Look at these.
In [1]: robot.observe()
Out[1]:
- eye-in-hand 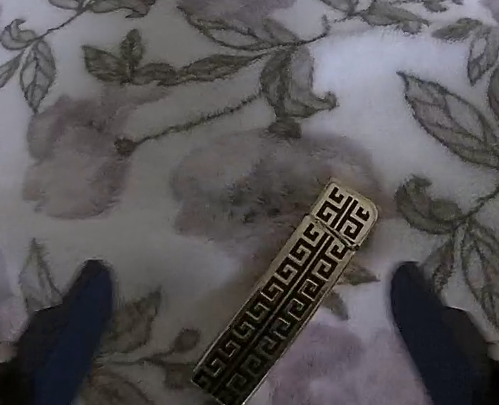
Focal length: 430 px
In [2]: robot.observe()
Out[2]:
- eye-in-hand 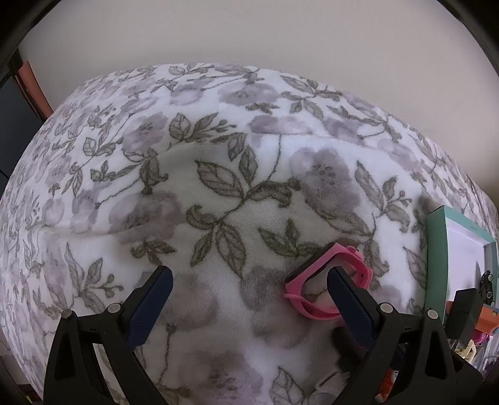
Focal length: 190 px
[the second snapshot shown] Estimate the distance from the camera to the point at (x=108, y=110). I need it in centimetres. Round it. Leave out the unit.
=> 21
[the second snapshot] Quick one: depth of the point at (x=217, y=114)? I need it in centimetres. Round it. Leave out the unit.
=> 19
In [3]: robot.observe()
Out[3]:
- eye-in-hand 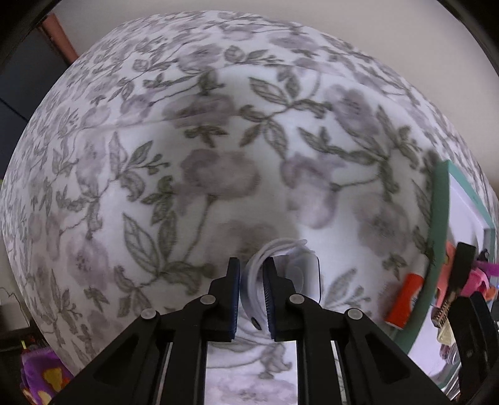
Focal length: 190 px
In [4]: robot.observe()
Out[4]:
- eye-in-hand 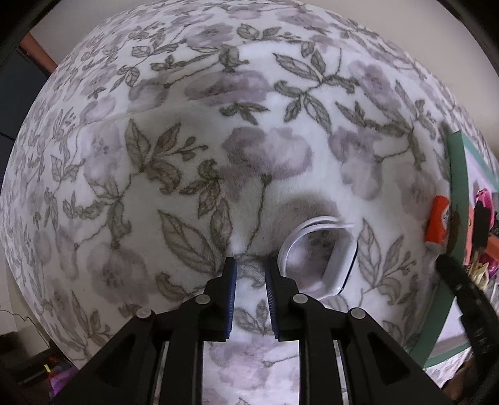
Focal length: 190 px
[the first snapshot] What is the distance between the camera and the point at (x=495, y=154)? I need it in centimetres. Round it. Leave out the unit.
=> 15
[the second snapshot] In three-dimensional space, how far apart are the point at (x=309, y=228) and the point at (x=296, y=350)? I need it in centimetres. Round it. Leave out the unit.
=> 9
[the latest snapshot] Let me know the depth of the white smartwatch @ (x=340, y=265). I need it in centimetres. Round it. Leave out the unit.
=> 12
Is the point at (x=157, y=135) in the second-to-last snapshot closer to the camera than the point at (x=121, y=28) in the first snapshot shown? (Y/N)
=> Y.
